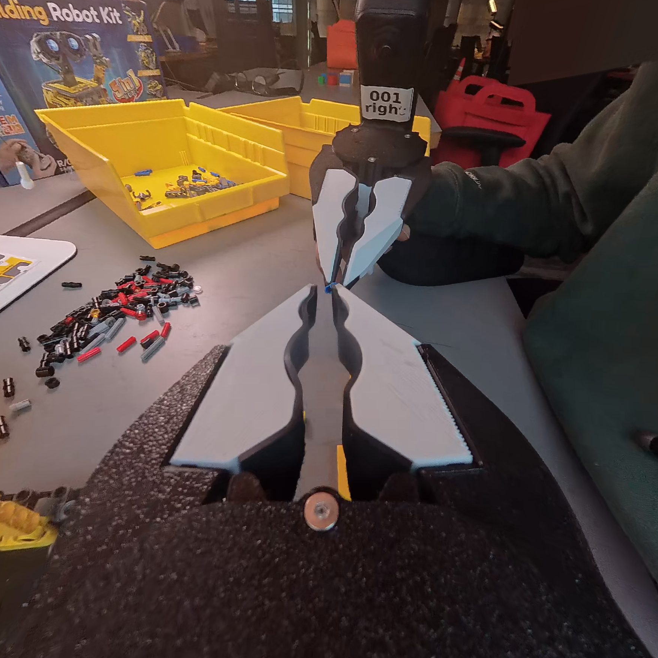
Comparing how far the point at (610, 578) and the point at (119, 300) are from the camera, the nearer is the point at (610, 578).
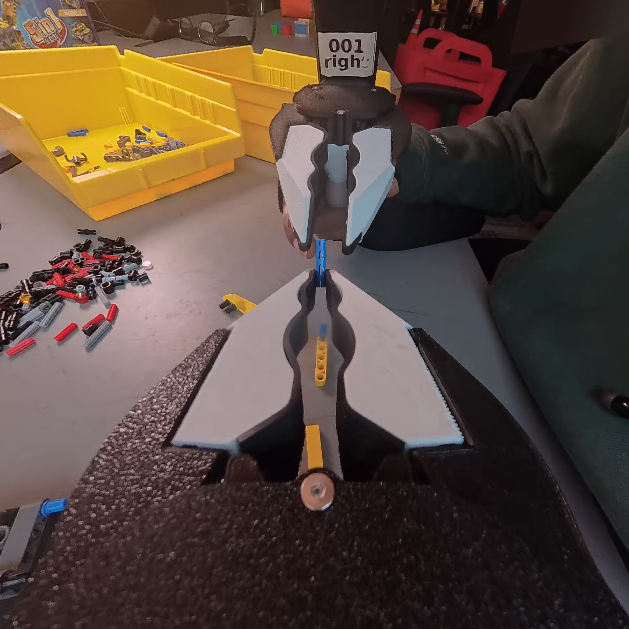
Comparing how far the point at (166, 244) and the point at (358, 165) are from the camera, the nearer is the point at (358, 165).
